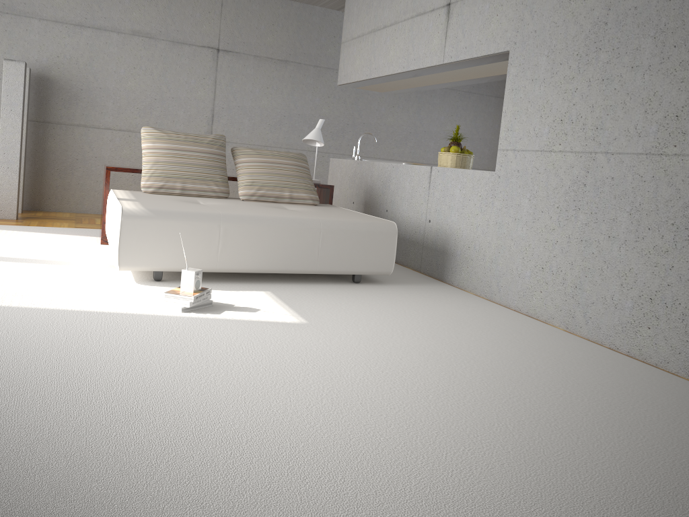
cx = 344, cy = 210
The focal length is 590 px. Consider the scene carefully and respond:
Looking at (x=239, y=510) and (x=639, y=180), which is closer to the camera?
(x=239, y=510)

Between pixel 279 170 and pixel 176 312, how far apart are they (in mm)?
2509

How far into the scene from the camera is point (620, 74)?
3677 millimetres

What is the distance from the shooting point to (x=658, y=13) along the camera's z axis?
346 centimetres

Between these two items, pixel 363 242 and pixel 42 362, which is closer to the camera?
pixel 42 362

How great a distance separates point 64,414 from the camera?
2.05m

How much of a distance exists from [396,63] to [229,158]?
298 cm

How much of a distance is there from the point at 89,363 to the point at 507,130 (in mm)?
3393

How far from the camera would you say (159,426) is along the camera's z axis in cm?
203

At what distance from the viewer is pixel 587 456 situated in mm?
2136

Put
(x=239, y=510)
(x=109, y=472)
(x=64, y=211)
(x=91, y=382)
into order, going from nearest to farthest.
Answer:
(x=239, y=510), (x=109, y=472), (x=91, y=382), (x=64, y=211)

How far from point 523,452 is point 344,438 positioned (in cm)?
64

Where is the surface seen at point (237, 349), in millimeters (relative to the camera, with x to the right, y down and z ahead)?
(-525, 678, 2907)

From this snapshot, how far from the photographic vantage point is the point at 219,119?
810 centimetres

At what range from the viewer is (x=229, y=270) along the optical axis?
170 inches

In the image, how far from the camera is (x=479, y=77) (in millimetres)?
6017

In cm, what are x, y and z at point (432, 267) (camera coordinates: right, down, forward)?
(81, 52, 547)

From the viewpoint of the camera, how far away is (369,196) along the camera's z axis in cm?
673

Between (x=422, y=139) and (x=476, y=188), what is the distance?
4.59 meters

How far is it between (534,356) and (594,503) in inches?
59.5

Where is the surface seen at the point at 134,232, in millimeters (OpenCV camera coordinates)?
(-1417, 146, 4008)

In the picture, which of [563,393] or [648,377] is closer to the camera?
[563,393]

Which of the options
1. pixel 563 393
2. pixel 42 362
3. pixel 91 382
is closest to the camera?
pixel 91 382
